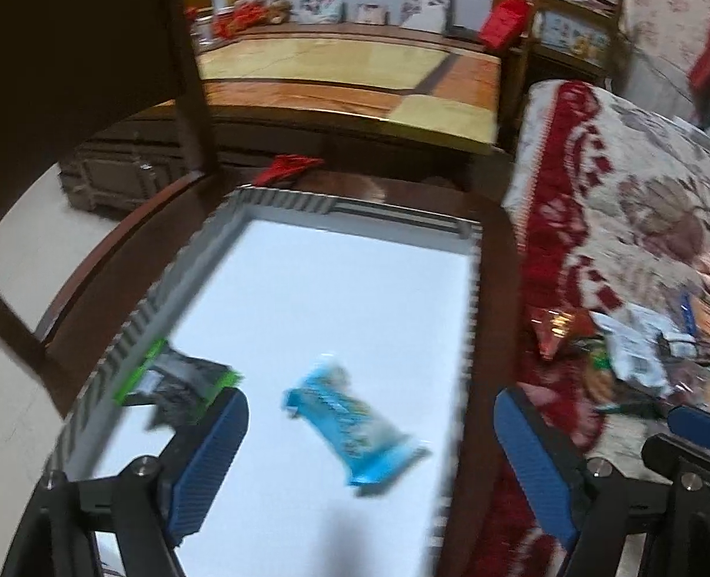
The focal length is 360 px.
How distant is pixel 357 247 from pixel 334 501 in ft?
0.685

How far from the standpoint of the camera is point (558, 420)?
0.213 m

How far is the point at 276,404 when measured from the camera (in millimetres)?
218

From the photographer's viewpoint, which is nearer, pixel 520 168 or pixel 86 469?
pixel 86 469

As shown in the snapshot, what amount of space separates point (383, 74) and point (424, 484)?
75.7 cm

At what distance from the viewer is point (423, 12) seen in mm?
1425

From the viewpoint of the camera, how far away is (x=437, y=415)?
0.211 metres

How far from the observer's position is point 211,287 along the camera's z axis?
28.4cm

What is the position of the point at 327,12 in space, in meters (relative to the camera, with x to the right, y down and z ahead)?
(-0.171, -1.540, 1.580)

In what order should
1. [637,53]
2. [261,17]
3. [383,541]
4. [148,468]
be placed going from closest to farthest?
[148,468], [383,541], [637,53], [261,17]

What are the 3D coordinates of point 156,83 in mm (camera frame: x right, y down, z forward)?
(-215, -220, 300)

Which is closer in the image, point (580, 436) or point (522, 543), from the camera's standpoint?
point (522, 543)

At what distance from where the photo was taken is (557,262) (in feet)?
1.095

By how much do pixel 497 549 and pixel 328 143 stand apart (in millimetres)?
584

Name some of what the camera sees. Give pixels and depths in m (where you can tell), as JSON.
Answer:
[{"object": "dark wooden chair", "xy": [22, 83]}, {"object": "blue snack packet", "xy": [354, 432], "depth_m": 0.180}, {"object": "white tray", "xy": [211, 241], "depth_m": 0.297}]

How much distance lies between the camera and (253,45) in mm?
1000

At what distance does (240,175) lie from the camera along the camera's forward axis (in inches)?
16.43

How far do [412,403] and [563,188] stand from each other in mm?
377
